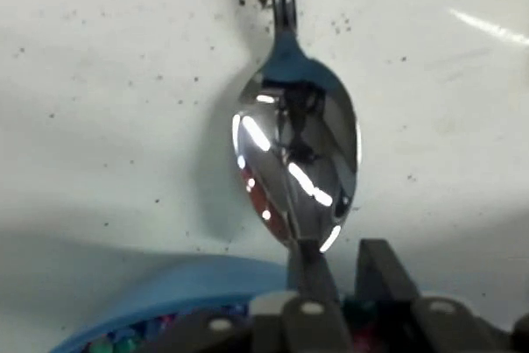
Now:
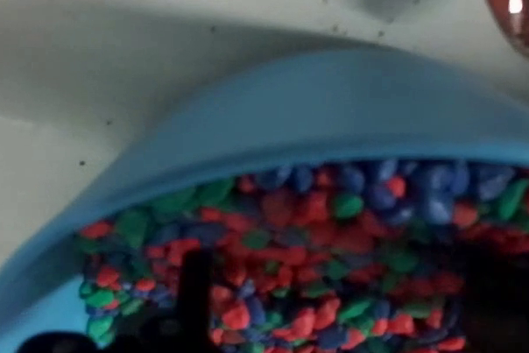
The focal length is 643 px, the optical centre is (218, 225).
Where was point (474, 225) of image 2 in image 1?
out of view
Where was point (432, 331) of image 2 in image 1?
out of view
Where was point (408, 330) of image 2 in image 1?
out of view
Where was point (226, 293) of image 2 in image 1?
out of view
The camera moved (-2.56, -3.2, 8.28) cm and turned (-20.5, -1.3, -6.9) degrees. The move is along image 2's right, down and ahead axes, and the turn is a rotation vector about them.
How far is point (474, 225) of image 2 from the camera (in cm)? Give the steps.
Match in image 1: out of view, so can't triangulate
Estimated depth ~ 14.0 cm
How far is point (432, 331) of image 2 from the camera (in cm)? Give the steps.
Match in image 1: out of view, so can't triangulate
Estimated depth ~ 17.9 cm
